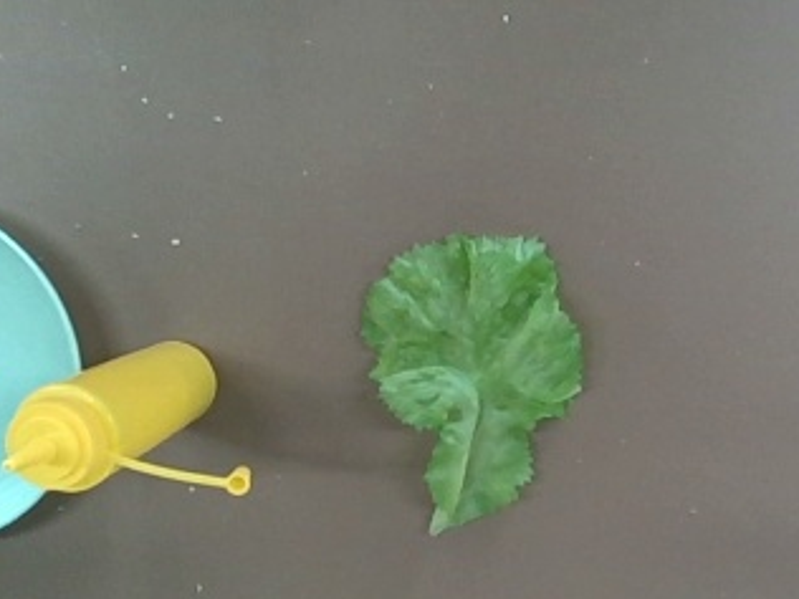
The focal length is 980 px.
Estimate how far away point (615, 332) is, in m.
0.54
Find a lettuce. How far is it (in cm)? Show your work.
Location: (469, 329)
Edge pixels: (434, 243), (525, 484)
Apparent span = √((525 - 434)² + (484 - 243)²) = 258 px
Real span ≈ 14.4 cm
Depth = focal length · real span / apparent span = 980 · 14.4 / 258 = 54.7 cm
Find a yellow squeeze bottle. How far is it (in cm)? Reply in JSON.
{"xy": [87, 425], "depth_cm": 40.6}
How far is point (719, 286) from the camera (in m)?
0.54
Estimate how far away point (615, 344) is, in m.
0.54
